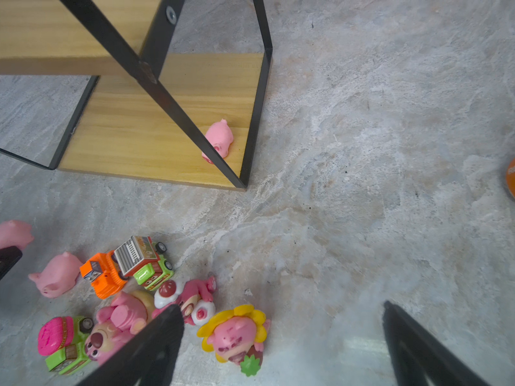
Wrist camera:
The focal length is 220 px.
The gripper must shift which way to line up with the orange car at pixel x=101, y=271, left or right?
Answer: left
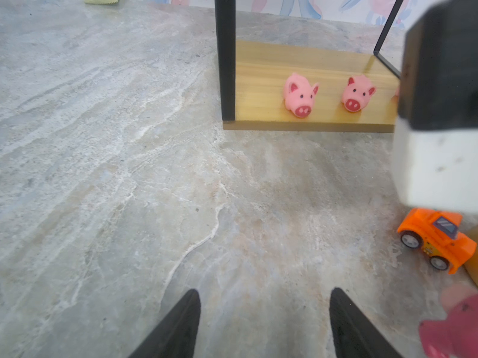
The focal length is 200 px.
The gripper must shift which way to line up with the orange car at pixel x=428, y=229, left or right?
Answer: right
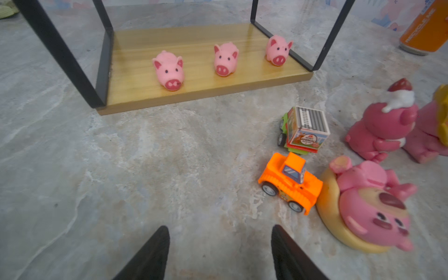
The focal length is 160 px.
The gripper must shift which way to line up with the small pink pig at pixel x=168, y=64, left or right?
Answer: left
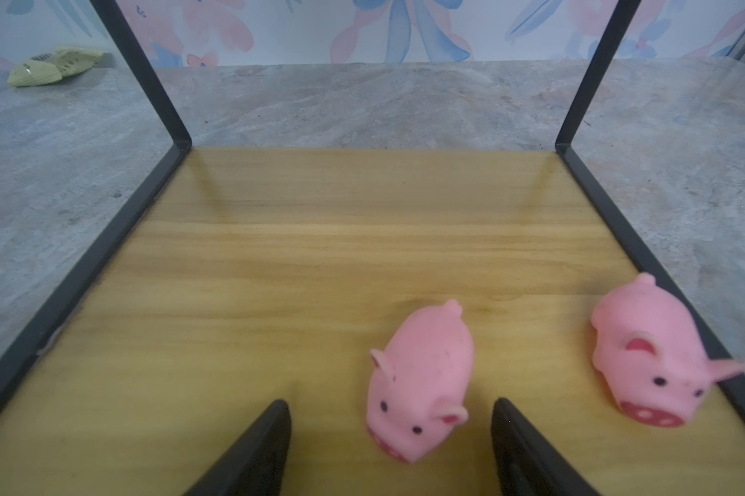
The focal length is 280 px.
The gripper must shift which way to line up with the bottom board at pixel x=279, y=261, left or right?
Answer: left
